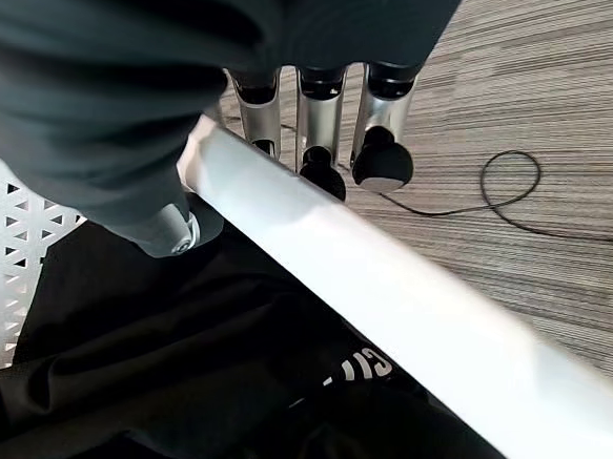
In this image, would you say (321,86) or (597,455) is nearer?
(597,455)

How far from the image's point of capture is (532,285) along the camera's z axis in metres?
0.575

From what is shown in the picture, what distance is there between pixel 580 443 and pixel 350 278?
0.059 m

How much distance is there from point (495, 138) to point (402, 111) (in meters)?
0.670

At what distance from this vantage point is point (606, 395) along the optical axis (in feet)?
0.241

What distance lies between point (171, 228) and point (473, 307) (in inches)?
3.09

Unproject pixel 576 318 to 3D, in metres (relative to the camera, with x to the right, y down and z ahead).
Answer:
(0.409, 0.137, 0.531)

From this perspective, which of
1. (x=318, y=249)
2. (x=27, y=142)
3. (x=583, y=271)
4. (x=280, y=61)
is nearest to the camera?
(x=27, y=142)

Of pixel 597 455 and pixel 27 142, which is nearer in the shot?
pixel 27 142

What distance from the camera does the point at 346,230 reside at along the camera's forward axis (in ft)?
0.306

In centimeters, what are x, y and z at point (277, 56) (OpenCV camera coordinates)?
(-0.6, -3.3, 6.5)

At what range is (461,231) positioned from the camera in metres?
0.663

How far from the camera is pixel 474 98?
0.739 m

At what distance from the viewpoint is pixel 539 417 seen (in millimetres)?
74

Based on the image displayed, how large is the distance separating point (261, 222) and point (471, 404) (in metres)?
0.072

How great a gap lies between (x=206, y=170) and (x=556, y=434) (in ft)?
0.379

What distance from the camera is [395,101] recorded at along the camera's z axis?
116 millimetres

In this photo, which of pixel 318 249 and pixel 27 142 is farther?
pixel 318 249

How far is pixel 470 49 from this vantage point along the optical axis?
0.783 m

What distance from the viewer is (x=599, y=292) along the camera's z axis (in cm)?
52.9

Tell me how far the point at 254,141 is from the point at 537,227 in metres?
0.630

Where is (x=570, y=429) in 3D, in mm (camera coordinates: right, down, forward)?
(56, 42, 72)

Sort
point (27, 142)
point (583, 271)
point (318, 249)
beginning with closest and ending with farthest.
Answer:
point (27, 142), point (318, 249), point (583, 271)
